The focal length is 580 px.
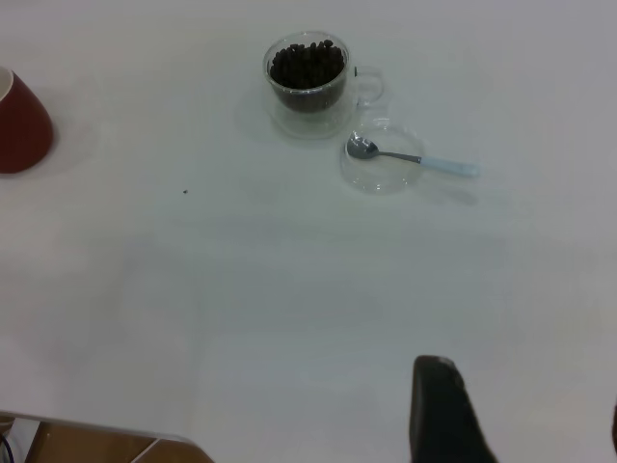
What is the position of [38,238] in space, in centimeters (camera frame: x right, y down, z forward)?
(-26.5, 0.1, 58.8)

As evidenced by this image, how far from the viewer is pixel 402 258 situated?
537 millimetres

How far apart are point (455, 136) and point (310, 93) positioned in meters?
0.158

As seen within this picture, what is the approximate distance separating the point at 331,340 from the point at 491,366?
13.1 cm

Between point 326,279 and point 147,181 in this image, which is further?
point 147,181

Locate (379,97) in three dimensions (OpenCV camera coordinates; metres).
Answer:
(0.082, -0.153, 0.643)

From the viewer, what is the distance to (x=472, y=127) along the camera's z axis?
608mm

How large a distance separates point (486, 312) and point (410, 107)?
244 mm

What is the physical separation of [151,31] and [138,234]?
30.2cm

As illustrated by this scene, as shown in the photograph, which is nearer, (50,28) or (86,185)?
(86,185)

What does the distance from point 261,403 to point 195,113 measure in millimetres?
338

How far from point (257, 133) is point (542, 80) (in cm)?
31.0

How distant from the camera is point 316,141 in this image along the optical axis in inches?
24.38

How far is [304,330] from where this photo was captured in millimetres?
510

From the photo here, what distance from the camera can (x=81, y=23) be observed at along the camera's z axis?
2.488 ft

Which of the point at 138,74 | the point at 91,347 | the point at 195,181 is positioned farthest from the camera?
the point at 138,74

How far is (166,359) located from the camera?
1.666 feet

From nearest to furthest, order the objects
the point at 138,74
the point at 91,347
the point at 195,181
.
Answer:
the point at 91,347, the point at 195,181, the point at 138,74

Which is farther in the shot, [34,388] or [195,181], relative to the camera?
[195,181]

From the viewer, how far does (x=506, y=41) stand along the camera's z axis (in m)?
0.668

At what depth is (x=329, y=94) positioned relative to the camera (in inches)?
22.79

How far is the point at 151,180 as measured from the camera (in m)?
0.612

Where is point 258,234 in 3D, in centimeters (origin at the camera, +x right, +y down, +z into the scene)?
(-4.4, -0.3, 56.5)
